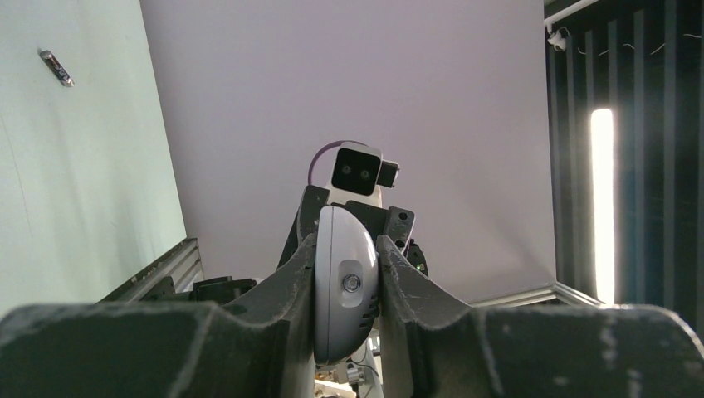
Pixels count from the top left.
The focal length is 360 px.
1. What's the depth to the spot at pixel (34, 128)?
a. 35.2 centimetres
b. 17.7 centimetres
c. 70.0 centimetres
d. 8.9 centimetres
a
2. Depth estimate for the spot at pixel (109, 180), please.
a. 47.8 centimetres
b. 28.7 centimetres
a
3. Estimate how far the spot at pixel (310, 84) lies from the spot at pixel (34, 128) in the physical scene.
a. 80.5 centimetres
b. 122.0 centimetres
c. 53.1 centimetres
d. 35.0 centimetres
c
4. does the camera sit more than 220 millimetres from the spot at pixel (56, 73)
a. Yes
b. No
a
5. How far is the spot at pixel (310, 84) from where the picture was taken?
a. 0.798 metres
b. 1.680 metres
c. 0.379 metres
a
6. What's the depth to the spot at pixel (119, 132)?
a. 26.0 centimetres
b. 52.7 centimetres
b
